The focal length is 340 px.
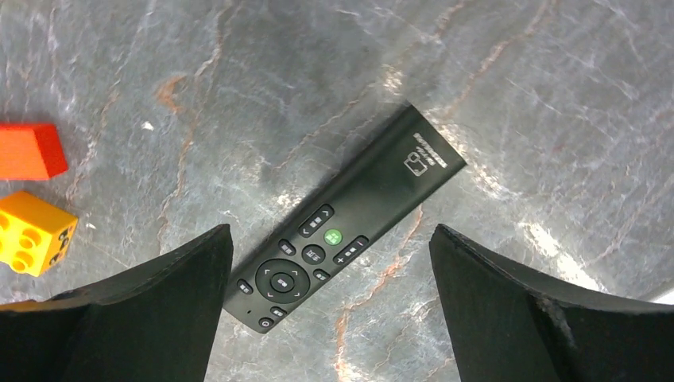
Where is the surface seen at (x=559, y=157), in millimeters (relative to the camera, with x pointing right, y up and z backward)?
(111, 17, -169)

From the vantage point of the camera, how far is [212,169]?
0.583 ft

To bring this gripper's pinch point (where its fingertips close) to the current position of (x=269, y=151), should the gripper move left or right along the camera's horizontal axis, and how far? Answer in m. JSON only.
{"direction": "left", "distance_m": 0.032}

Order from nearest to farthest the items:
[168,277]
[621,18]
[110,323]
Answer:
[110,323] → [168,277] → [621,18]

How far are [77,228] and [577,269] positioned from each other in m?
0.285

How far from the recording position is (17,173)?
0.167m

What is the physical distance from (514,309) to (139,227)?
18.9 centimetres

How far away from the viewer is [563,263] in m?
0.192

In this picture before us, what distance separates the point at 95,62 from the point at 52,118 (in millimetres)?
40

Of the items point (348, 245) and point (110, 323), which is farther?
point (348, 245)

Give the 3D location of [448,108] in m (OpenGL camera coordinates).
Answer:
(0.053, 0.039, -0.162)

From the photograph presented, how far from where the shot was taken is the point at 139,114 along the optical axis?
16.8cm

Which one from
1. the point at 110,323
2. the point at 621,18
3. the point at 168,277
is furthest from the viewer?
the point at 621,18

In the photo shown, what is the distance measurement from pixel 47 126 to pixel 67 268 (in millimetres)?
90

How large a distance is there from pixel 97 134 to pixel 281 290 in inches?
4.88

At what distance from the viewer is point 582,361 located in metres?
0.060

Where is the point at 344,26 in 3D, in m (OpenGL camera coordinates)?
(0.004, 0.072, -0.149)

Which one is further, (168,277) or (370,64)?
(370,64)

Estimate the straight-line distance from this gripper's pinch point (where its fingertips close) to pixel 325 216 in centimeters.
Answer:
2.1

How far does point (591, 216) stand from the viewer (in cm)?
18.0

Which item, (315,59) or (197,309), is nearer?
(197,309)

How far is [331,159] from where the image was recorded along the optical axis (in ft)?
0.568

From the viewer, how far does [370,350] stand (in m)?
0.223

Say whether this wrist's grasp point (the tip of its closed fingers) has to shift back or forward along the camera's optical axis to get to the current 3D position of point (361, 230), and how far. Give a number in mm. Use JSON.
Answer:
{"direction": "forward", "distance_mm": 23}

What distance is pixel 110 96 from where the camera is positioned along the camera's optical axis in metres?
0.165

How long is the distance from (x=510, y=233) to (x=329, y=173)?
0.104 m

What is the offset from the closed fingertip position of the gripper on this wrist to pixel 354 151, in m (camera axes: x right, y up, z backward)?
(0.011, 0.037, -0.021)
